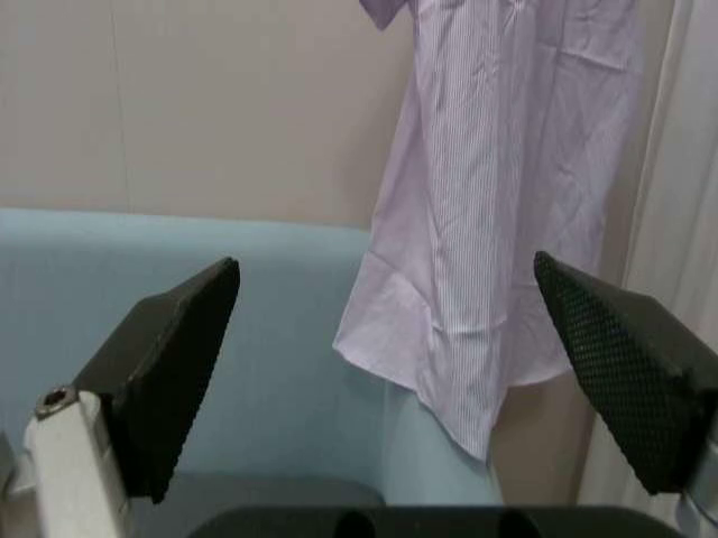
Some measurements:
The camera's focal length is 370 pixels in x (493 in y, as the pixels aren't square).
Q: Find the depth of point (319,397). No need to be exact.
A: ~72 cm
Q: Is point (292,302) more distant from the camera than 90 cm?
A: no
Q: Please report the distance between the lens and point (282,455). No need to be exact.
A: ~74 cm
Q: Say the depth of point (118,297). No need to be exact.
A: ~67 cm
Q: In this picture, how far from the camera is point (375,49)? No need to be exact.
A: ~69 cm
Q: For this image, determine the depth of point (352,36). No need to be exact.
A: ~68 cm
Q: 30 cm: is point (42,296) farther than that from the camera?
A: yes
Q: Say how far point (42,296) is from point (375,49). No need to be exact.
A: ~71 cm
